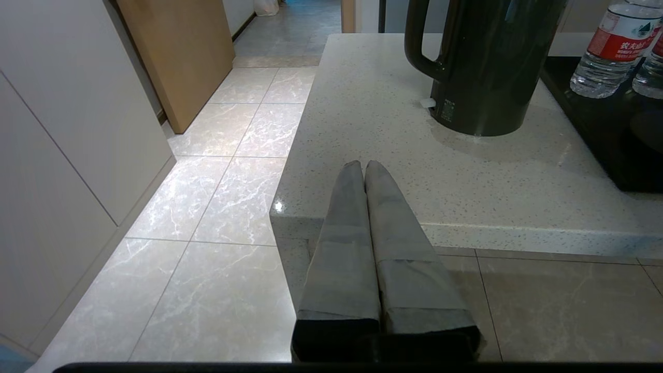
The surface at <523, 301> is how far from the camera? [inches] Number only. 40.3
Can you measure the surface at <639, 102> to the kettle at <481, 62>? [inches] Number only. 10.0
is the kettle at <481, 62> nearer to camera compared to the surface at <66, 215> yes
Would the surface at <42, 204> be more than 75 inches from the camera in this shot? no
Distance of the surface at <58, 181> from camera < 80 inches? yes
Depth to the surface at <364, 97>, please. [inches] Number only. 19.2
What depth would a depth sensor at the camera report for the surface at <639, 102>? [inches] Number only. 16.8
